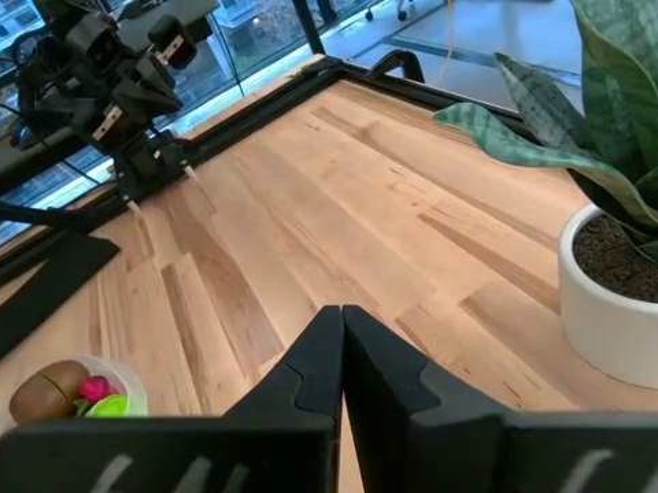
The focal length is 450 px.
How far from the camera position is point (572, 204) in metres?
0.392

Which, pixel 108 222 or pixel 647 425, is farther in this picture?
pixel 108 222

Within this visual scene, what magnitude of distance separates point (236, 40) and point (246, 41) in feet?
0.248

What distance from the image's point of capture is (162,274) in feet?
1.776

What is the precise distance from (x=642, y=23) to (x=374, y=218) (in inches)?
11.37

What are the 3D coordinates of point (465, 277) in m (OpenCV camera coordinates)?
(0.113, 0.026, 0.375)

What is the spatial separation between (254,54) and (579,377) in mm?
3528

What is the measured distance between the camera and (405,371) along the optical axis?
71 mm

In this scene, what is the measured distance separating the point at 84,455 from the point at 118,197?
755 mm

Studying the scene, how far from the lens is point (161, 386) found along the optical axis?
0.405 metres

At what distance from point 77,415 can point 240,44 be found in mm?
3413

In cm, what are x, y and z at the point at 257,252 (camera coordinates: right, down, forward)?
(-8.3, 0.7, 50.4)

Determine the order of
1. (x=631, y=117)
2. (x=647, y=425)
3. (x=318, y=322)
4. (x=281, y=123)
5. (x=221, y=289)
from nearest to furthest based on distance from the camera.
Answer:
(x=647, y=425)
(x=318, y=322)
(x=631, y=117)
(x=221, y=289)
(x=281, y=123)

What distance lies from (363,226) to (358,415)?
15.43 inches

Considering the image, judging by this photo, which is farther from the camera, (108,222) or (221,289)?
(108,222)

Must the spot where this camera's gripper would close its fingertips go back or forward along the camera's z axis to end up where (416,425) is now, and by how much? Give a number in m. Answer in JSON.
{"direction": "back", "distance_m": 0.054}

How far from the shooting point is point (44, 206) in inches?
29.21

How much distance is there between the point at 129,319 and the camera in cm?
49.7

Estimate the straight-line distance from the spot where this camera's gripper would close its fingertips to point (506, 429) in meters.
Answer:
0.074

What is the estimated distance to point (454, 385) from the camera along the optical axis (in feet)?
0.220

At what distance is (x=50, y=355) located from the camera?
502 mm

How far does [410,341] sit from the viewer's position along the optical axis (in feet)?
1.143

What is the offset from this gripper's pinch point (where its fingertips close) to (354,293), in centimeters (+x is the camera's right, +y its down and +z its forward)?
(1.8, 2.4, 29.7)

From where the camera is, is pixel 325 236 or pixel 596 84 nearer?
pixel 596 84

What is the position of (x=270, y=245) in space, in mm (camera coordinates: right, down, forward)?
(-67, -1, 505)

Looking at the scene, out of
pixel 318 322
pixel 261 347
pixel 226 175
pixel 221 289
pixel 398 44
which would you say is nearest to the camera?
pixel 318 322

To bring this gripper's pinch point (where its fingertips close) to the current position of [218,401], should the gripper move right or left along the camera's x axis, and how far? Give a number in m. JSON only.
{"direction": "left", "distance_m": 0.098}
